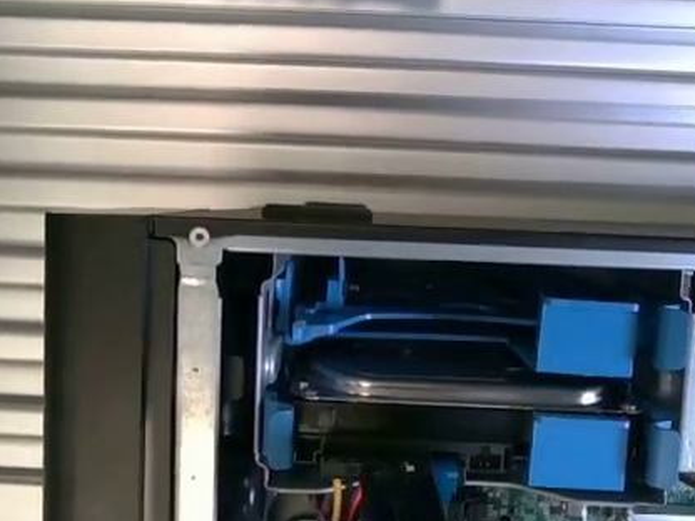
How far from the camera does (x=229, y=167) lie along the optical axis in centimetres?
33.5

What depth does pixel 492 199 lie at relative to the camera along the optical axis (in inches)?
13.19

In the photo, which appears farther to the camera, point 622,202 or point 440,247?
point 622,202

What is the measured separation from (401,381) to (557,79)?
20.9 centimetres

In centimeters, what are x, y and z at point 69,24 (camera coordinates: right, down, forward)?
(-14.1, -12.0, 32.8)

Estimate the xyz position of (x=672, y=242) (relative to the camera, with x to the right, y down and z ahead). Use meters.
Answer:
(0.081, -0.004, 0.163)

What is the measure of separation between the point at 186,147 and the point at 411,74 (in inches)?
4.75

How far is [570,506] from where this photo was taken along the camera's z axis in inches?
12.80

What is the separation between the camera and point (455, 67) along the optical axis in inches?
12.95

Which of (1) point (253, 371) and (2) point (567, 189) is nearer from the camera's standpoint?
(1) point (253, 371)

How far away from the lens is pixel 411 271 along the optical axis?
223 mm

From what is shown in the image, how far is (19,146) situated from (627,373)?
304 mm

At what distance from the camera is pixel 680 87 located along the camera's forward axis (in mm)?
329

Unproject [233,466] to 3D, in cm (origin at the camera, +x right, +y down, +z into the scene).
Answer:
(-3.2, 5.8, 18.6)

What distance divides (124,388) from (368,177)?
0.20 m

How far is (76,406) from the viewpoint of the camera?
16.9cm

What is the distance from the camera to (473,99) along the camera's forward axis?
13.01 inches

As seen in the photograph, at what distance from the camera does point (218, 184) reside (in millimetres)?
336

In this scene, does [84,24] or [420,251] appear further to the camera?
[84,24]

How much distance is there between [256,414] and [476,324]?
7.4cm

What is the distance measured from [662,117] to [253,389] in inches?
10.29
